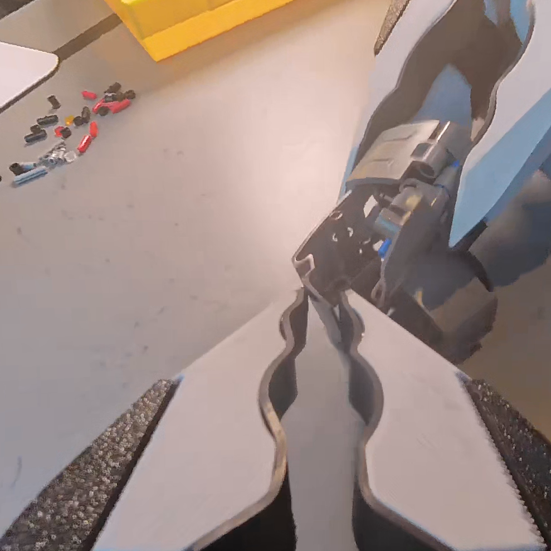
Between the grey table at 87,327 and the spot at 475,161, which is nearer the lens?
the spot at 475,161
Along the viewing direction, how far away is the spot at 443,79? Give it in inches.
approx. 7.4 inches
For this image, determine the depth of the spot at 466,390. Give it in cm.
approx. 8.7 centimetres
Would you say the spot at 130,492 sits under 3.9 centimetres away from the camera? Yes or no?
no
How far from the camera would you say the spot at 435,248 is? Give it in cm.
approx. 14.6 centimetres
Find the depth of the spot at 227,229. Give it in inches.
approx. 10.8 inches
